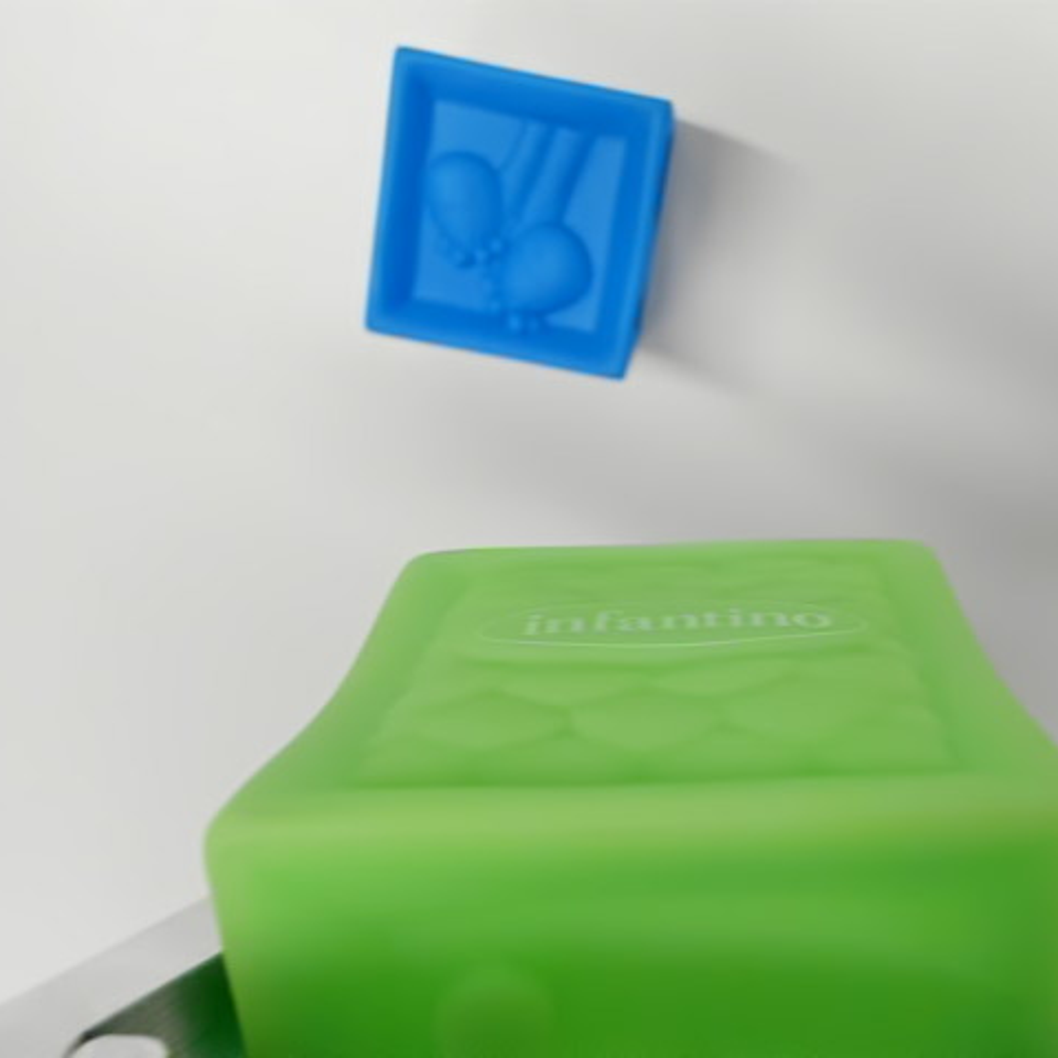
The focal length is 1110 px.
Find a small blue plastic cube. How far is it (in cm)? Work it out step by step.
Position in the image: (523, 177)
Opposite edges: (486, 352), (540, 77)
Size in the image = sqrt((540 - 486)^2 + (352 - 77)^2) = 280 px
True size ≈ 5.3 cm
Distance = focal length * true size / size in the image = 1110 * 5.3 / 280 = 21.0 cm
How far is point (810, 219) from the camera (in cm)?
26.8
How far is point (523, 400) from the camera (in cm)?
28.0
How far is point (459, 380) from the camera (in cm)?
27.8
